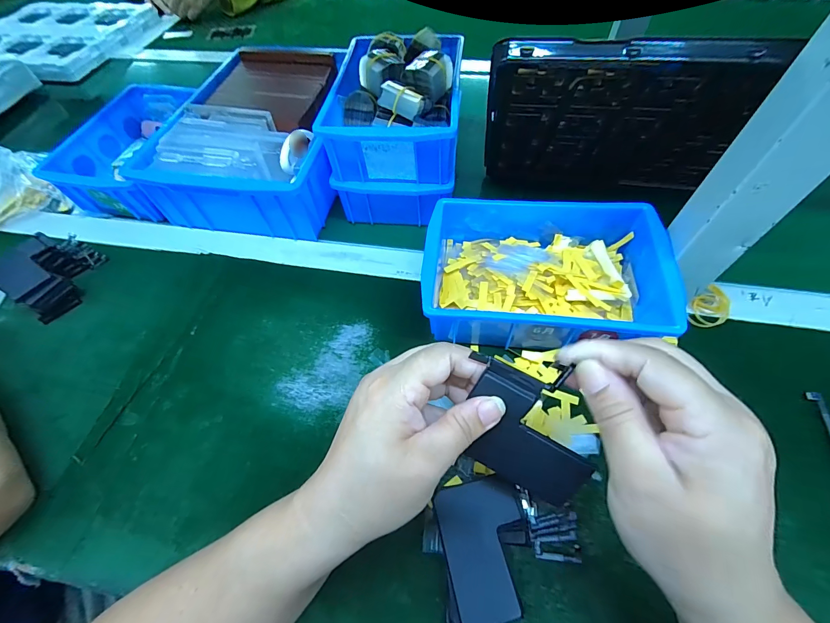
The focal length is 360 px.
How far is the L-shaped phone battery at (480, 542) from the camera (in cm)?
23.0
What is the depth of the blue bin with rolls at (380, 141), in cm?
38.3
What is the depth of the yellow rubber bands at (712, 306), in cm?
33.6
